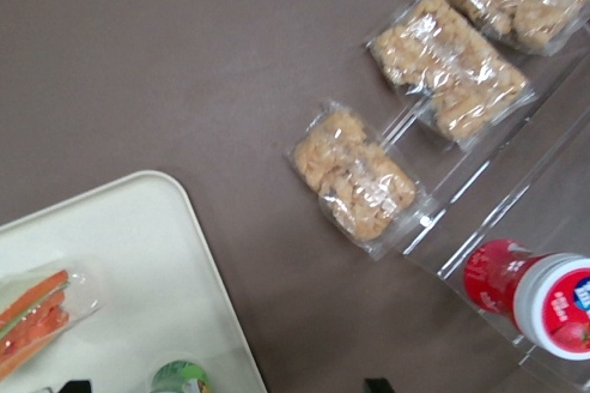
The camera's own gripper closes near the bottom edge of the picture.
Distance from the jaw tips to the tray at x=132, y=229 along the approach axis? I need it in centimeters. A rough figure will do.

The tray at x=132, y=229: 25 centimeters.

Please say if the tray at x=132, y=229 is on the left or right of the tool.

Looks like left.

Looking at the wrist feed, should the fingers be moved up or down to point at the tray at x=132, y=229?

The gripper should go up.

